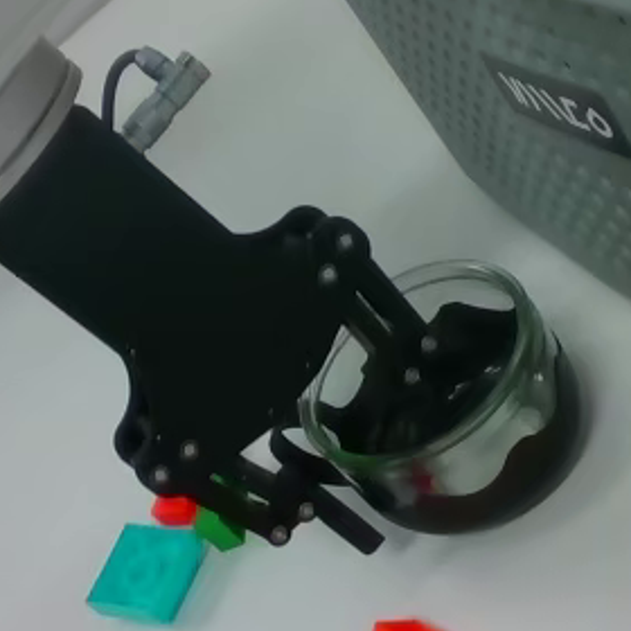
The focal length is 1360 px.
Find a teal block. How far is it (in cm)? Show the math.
Position in the image: (147, 578)
Opposite edges: (126, 618), (170, 529)
Size in pixels = √((170 - 126)² + (618 - 529)²) = 99 px
Physical size ≈ 3.2 cm
Depth = focal length × physical size / size in pixels = 1360 × 3.2 / 99 = 44.0 cm
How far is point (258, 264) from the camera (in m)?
0.321
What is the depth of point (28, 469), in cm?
54.1
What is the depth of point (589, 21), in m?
0.280
